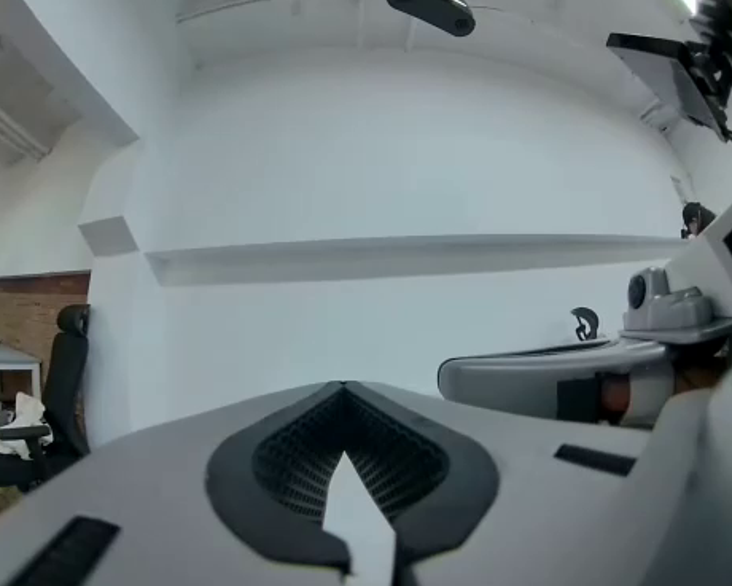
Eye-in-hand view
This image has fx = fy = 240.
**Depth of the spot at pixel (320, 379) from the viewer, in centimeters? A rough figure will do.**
111 centimeters.

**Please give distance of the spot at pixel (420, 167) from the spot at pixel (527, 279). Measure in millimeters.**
879 millimeters.

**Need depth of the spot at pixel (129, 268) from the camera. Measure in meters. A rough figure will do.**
0.90 meters.

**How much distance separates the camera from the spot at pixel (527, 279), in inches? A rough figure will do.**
50 inches.

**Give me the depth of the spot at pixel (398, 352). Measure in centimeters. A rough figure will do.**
117 centimeters.

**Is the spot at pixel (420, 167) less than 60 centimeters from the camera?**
Nope.

